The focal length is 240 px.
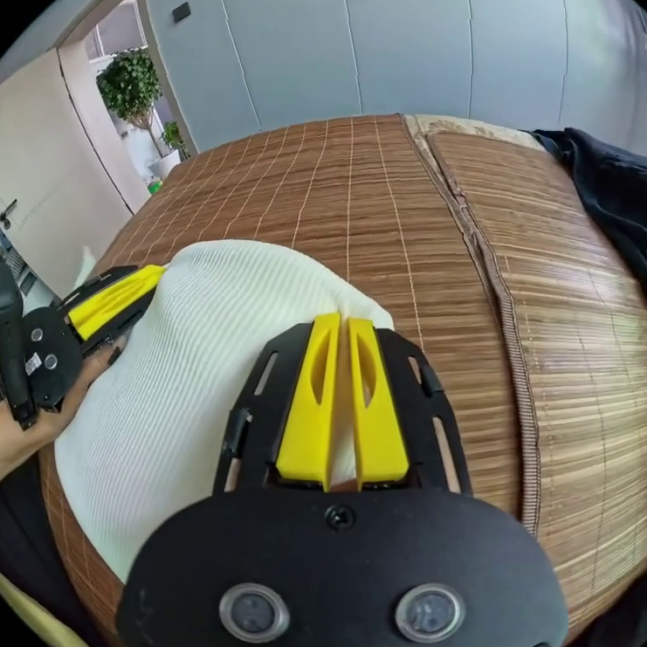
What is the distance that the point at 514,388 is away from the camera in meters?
0.154

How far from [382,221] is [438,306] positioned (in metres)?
0.151

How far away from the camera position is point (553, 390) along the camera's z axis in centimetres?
14.1

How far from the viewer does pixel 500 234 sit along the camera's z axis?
0.248 m

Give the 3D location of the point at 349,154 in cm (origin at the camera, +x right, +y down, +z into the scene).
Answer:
(5.0, -38.0, 47.0)

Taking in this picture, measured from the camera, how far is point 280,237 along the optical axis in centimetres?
32.5

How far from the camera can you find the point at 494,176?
0.338 metres

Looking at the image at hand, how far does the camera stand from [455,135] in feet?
1.520

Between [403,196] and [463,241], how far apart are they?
12.7 cm

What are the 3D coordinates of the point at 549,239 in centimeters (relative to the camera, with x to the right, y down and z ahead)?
(30.8, -12.1, 23.2)

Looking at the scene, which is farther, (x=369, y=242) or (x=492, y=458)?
(x=369, y=242)

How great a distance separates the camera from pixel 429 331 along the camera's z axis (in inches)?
7.99

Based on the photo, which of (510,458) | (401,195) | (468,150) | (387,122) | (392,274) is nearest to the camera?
(510,458)

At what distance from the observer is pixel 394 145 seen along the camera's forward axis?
1.525 ft

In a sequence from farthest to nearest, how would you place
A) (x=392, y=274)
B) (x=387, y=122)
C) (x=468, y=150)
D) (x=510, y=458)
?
1. (x=387, y=122)
2. (x=468, y=150)
3. (x=392, y=274)
4. (x=510, y=458)

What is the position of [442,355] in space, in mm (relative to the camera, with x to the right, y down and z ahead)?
(100, 27, 188)

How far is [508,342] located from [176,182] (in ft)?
2.958

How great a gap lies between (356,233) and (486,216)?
0.189 m

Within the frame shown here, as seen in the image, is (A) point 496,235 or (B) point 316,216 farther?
(B) point 316,216

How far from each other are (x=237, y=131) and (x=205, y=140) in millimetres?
229

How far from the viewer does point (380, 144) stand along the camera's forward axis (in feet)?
1.565

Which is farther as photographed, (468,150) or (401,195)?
(468,150)

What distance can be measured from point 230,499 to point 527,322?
0.842 ft
